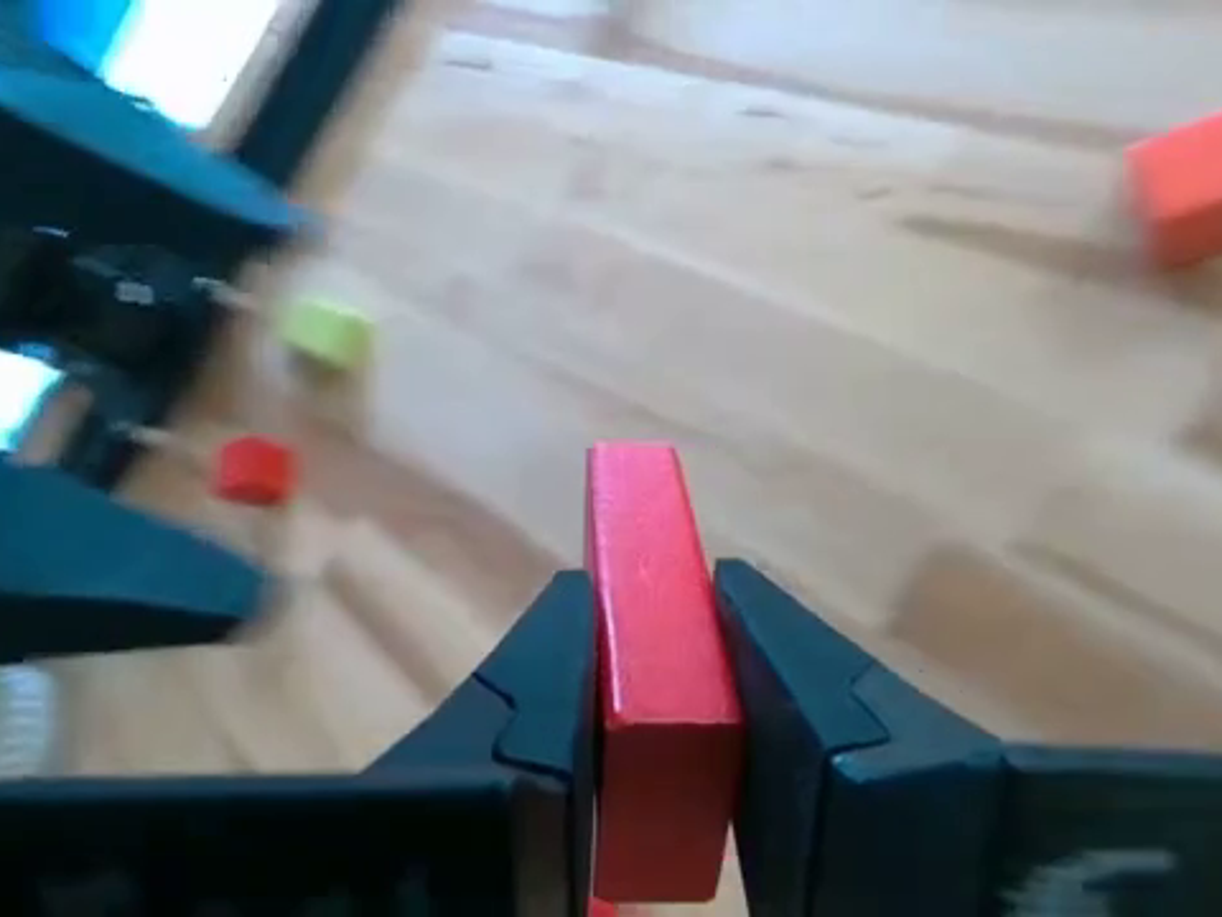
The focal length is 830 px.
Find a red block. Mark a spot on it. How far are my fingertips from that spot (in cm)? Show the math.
Where the fingertips would meet: pixel (650, 604), depth ≈ 10.9 cm
Red block: pixel (255, 472), depth ≈ 45.9 cm
Ahead = object depth - fingertip depth = 45.9 - 10.9 = 35.0 cm
Right of the fingertips ≈ -18.4 cm
Down from the fingertips ≈ -1.3 cm
Straight-line distance = √(ahead² + right² + down²) = √(35.0² + (-18.4)² + (-1.3)²) = 39.6 cm
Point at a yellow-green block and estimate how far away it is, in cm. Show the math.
Position in the image: (324, 327)
Opposite edges: (317, 361), (337, 303)
Span in the image = √((337 - 317)² + (361 - 303)²) = 61 px
True span ≈ 3.6 cm
Distance from the camera = focal length × true span / span in the image = 830 × 3.6 / 61 = 49.0 cm
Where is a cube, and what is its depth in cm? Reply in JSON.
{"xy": [1210, 174], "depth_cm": 23.2}
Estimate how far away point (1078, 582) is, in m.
0.25
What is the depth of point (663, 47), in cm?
41.3
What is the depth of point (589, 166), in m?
0.42
